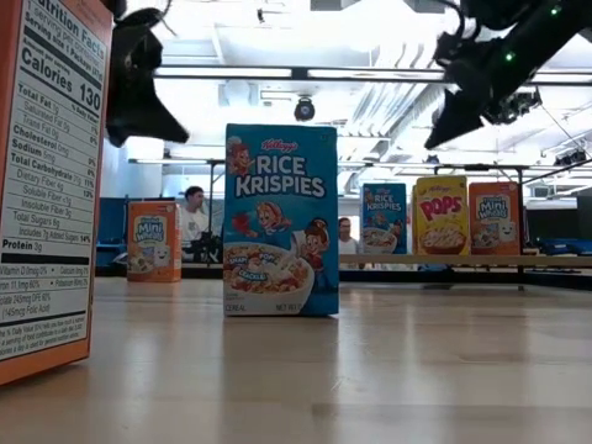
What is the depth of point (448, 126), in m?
0.52
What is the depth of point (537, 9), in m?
0.46
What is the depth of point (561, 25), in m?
0.44
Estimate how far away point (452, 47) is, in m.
0.48
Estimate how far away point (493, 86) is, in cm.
42.2
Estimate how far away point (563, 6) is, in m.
0.44
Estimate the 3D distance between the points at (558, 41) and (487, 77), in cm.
10.9
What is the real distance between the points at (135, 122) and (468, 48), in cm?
40.0
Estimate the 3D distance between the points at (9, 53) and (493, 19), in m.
0.56
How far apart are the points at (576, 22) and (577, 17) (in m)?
0.005
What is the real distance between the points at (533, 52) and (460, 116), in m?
0.10
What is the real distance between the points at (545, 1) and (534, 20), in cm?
2.2
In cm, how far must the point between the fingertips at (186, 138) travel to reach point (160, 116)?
3.8
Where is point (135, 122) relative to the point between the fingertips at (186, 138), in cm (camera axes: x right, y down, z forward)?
-5.0, -1.1, -3.1
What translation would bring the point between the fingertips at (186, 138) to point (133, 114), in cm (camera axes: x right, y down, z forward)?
-4.9, -1.9, -3.7
